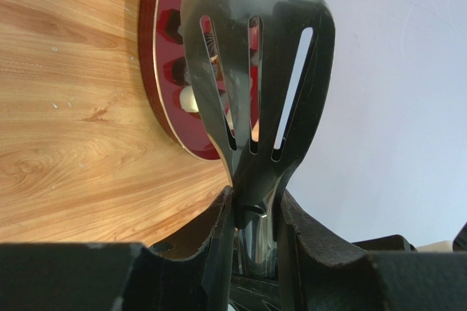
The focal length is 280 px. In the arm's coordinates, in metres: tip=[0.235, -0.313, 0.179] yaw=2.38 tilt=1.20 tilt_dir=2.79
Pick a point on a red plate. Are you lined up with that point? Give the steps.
Red plate: at (164, 22)
Going straight down, the gripper lands at: (49, 139)
Error right in the picture ≈ 0.136 m
Error up in the picture ≈ 0.075 m
Picture right, in the arm's axes = (cos(yaw), sin(yaw)) = (cos(2.38), sin(2.38)) = (-0.724, 0.690)
Picture up, in the arm's axes = (-sin(yaw), cos(yaw)) = (-0.690, -0.724)
Move = error right × picture right + error up × picture up = 0.136 × (-0.724, 0.690) + 0.075 × (-0.690, -0.724) = (-0.150, 0.040) m
Target = tip + move = (0.235, -0.313) + (-0.150, 0.040) = (0.085, -0.273) m
Distance to move = √((-0.150)² + 0.040²) = 0.155 m
Lined up (within 0.02 m)? 0.155 ≥ 0.02, so no
